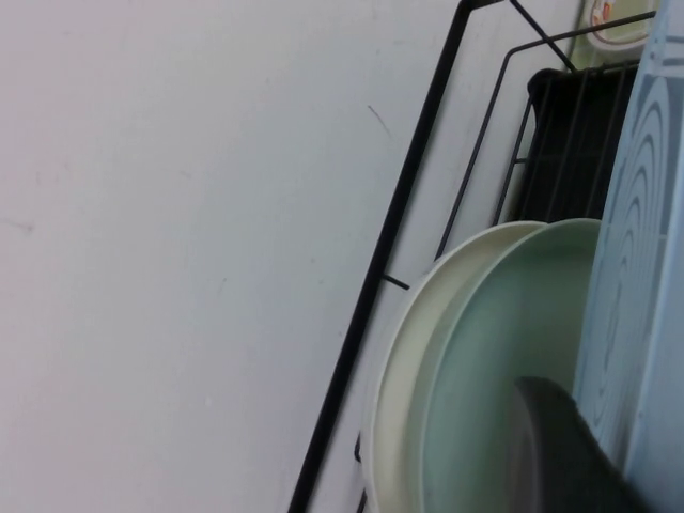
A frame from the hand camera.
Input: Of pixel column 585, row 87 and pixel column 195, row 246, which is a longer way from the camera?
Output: pixel column 585, row 87
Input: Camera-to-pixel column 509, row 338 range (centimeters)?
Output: 30.9
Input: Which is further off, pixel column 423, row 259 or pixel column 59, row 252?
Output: pixel column 423, row 259
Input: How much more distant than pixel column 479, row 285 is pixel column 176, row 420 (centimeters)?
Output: 7.3
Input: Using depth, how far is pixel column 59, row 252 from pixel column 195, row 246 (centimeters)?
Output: 7.2
